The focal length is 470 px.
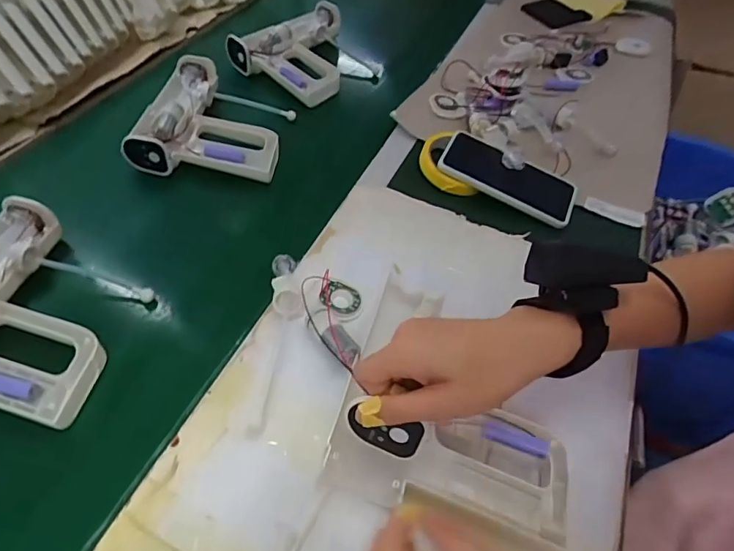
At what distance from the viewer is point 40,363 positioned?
38.6 centimetres

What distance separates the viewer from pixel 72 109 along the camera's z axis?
2.173 feet

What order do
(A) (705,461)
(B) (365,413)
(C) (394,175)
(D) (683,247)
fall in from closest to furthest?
(B) (365,413) → (A) (705,461) → (C) (394,175) → (D) (683,247)

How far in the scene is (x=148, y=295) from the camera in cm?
46.3

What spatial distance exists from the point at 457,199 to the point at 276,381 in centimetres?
31.6

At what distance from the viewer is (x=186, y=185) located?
606 mm

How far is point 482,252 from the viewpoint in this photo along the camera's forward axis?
51.9cm

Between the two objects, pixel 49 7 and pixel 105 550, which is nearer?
pixel 105 550

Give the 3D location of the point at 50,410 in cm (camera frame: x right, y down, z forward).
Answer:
(-25.7, 11.0, 36.3)

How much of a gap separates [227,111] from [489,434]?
561 millimetres

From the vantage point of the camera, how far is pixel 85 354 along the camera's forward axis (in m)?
0.40

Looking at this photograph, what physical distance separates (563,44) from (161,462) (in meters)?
0.86

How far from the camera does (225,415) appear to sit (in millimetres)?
377

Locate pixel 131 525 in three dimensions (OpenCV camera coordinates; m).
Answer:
(-0.169, 0.179, 0.319)

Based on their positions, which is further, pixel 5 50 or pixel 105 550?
pixel 5 50

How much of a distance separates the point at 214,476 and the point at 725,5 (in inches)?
49.36

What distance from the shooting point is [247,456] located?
357mm

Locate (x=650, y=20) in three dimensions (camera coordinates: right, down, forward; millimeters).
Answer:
(524, -470, 927)

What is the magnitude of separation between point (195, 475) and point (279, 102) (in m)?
0.53

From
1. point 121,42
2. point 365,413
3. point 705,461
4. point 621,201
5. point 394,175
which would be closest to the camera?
point 365,413

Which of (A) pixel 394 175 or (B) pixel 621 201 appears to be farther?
(B) pixel 621 201

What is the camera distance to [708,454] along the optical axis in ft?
1.35

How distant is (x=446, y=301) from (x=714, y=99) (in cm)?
72.2
